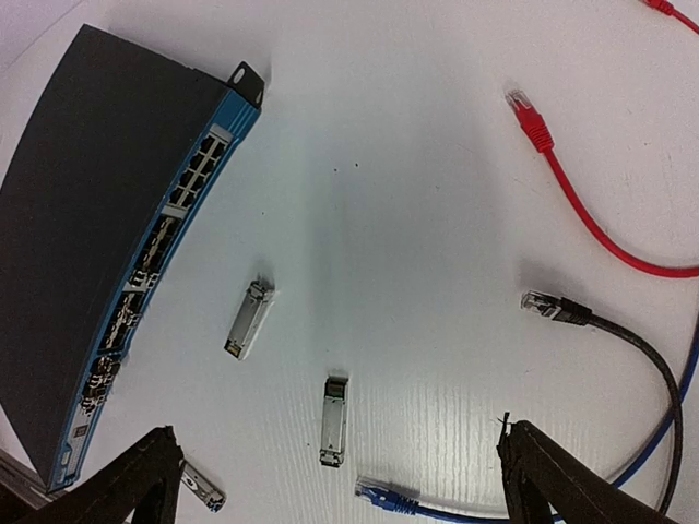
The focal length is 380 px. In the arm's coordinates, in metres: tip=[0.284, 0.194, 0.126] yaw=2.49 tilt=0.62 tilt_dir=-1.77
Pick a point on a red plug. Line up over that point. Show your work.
Red plug: at (526, 115)
Where the gripper would land: (405, 366)
Offset right in the picture ≈ 0.084 m
Offset up in the picture ≈ 0.151 m
Picture right, in the arm's axes = (cos(yaw), sin(yaw)) = (cos(2.49), sin(2.49)) = (-0.795, 0.606)
Picture up, in the arm's axes = (-sin(yaw), cos(yaw)) = (-0.606, -0.795)
Move = offset right × picture right + offset up × picture up = 0.084 × (-0.795, 0.606) + 0.151 × (-0.606, -0.795) = (-0.158, -0.069) m
New position = tip + move = (0.284, 0.194) + (-0.158, -0.069) = (0.126, 0.125) m
Length of the move = √((-0.158)² + (-0.069)²) = 0.172 m
Lined up before moving (within 0.02 m)? 0.172 ≥ 0.02, so no
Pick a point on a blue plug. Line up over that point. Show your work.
Blue plug: at (384, 497)
Where the gripper would land: (405, 366)
Offset right in the picture ≈ -0.010 m
Offset up in the picture ≈ -0.088 m
Picture right, in the arm's axes = (cos(yaw), sin(yaw)) = (cos(2.49), sin(2.49)) = (-0.795, 0.606)
Picture up, in the arm's axes = (-sin(yaw), cos(yaw)) = (-0.606, -0.795)
Move = offset right × picture right + offset up × picture up = -0.010 × (-0.795, 0.606) + (-0.088) × (-0.606, -0.795) = (0.061, 0.064) m
New position = tip + move = (0.284, 0.194) + (0.061, 0.064) = (0.345, 0.258) m
Length of the move = √(0.061² + 0.064²) = 0.088 m
Lined up before moving (within 0.02 m)? 0.088 ≥ 0.02, so no
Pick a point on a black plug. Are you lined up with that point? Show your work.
Black plug: at (552, 308)
Where the gripper would land: (405, 366)
Offset right in the picture ≈ 0.087 m
Offset up in the picture ≈ 0.033 m
Picture right, in the arm's axes = (cos(yaw), sin(yaw)) = (cos(2.49), sin(2.49)) = (-0.795, 0.606)
Picture up, in the arm's axes = (-sin(yaw), cos(yaw)) = (-0.606, -0.795)
Move = offset right × picture right + offset up × picture up = 0.087 × (-0.795, 0.606) + 0.033 × (-0.606, -0.795) = (-0.089, 0.026) m
New position = tip + move = (0.284, 0.194) + (-0.089, 0.026) = (0.195, 0.220) m
Length of the move = √((-0.089)² + 0.026²) = 0.093 m
Lined up (within 0.02 m)? 0.093 ≥ 0.02, so no
